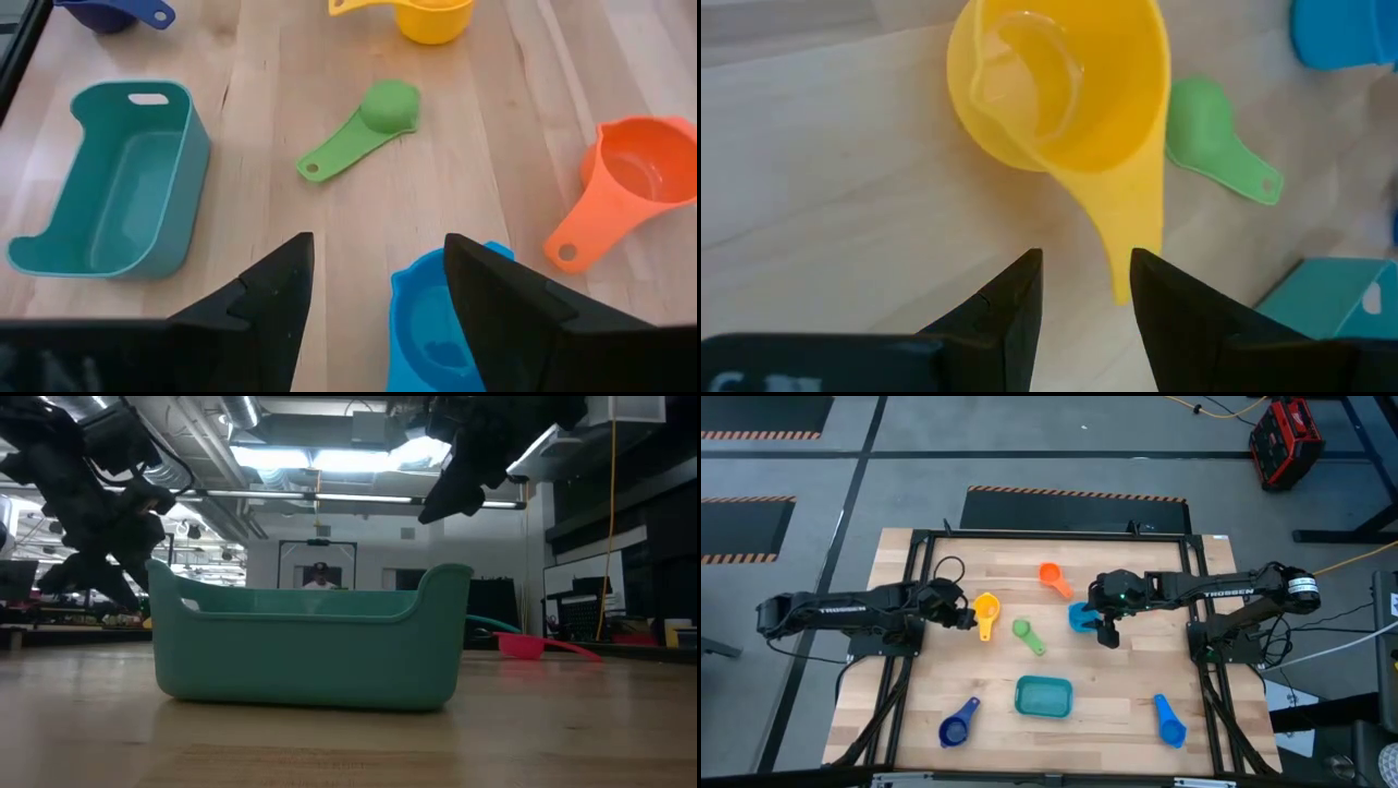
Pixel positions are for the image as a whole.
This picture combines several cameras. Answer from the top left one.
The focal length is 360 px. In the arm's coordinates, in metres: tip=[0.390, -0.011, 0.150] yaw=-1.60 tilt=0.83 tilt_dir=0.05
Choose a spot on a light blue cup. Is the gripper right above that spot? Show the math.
Light blue cup: at (437, 326)
Where the gripper would land: (381, 321)
Offset right in the image ≈ 0.036 m
Offset up in the image ≈ -0.005 m
Image right, in the arm's axes = (cos(yaw), sin(yaw)) = (cos(-1.60), sin(-1.60)) = (-0.029, -1.000)
Image up, in the arm's axes = (-sin(yaw), cos(yaw)) = (1.000, -0.029)
Move = offset right × image right + offset up × image up = 0.036 × (-0.029, -1.000) + (-0.005) × (1.000, -0.029) = (-0.006, -0.036) m
Target = tip + move = (0.390, -0.011) + (-0.006, -0.036) = (0.384, -0.047) m
Length of the move = √((-0.006)² + (-0.036)²) = 0.036 m
Lined up (within 0.02 m)? 0.036 ≥ 0.02, so no
